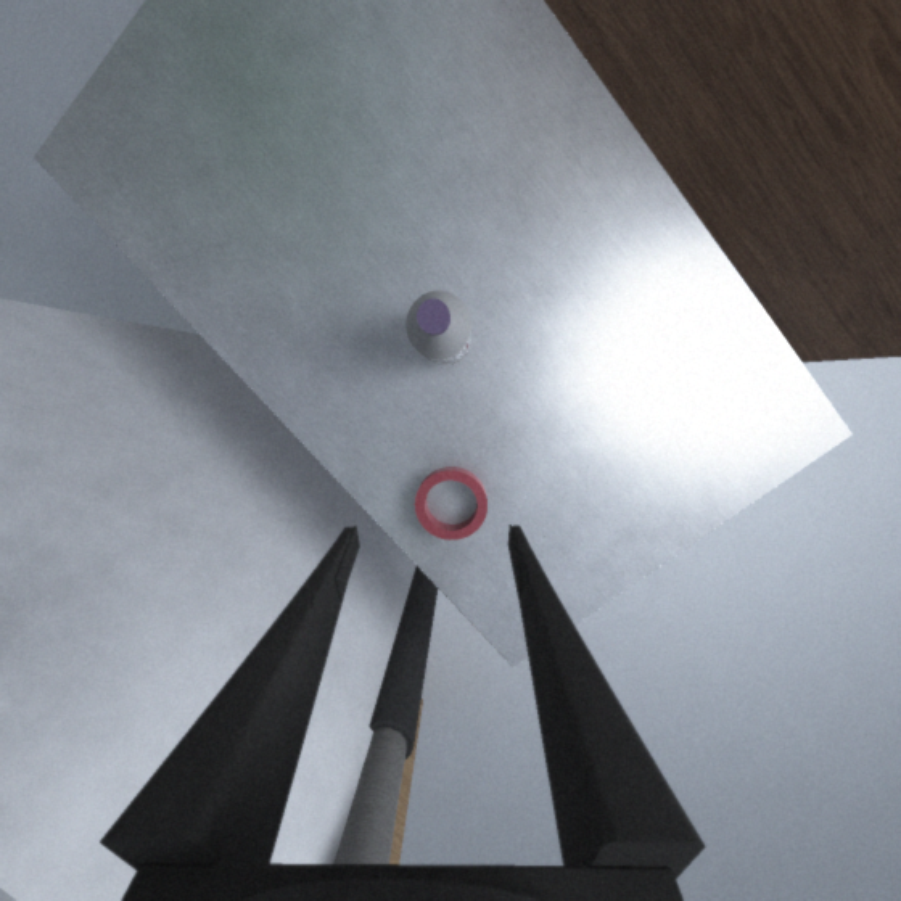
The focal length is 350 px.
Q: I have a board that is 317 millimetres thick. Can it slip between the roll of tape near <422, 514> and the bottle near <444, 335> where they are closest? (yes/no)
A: no
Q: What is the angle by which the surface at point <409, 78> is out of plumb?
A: roughly 90 degrees
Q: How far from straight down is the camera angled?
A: roughly 11 degrees
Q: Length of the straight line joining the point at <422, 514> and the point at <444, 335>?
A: roughly 265 millimetres
